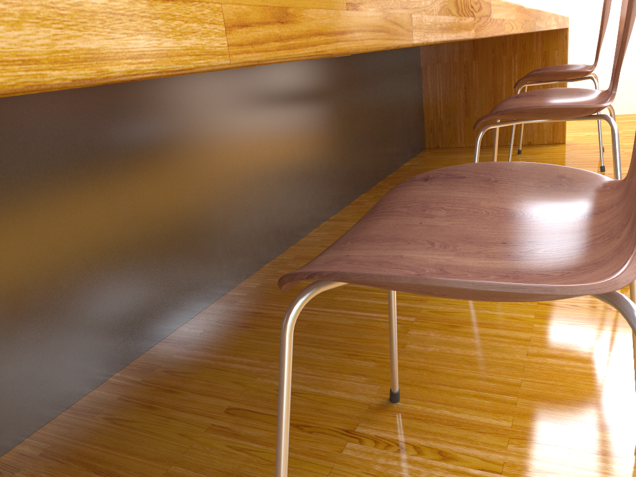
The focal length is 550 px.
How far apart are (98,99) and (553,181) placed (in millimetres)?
827

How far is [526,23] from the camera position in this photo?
107 centimetres

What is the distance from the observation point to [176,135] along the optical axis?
125 cm

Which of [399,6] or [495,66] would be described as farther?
[495,66]

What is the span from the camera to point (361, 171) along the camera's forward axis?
7.44 ft

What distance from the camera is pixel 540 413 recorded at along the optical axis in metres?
0.85

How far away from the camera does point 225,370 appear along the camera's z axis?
3.54 ft

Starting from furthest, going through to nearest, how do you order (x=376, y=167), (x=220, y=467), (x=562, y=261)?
(x=376, y=167)
(x=220, y=467)
(x=562, y=261)

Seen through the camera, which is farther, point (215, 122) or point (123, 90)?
point (215, 122)

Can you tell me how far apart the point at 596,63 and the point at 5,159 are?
7.03ft

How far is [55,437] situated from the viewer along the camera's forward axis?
0.93 meters

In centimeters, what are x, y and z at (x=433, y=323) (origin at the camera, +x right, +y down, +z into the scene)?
(24, 18, 116)

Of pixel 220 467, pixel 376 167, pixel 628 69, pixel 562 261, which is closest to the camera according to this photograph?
pixel 562 261

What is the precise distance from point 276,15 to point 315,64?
1696 mm

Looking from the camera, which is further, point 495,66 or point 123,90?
point 495,66

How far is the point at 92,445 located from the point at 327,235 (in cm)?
106

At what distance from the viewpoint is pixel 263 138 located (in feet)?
5.19

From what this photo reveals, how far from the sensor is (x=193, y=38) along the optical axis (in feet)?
0.62

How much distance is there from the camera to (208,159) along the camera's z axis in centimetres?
136

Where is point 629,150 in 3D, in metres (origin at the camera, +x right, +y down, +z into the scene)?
(1.41, -0.40, 2.50)

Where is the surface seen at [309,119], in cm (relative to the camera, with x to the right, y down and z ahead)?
(-3, -40, 184)

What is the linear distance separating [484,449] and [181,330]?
739 mm

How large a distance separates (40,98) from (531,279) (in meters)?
0.86
